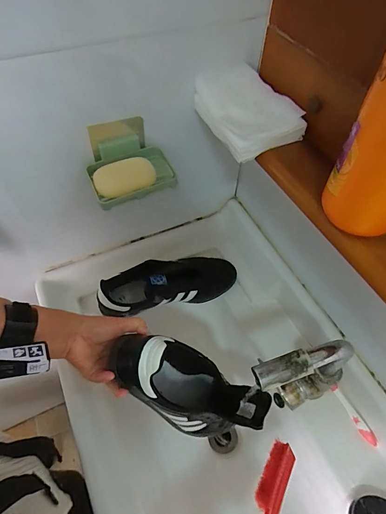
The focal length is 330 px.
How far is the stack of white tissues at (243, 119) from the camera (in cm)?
46.9
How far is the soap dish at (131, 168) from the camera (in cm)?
50.9
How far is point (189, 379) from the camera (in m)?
0.431
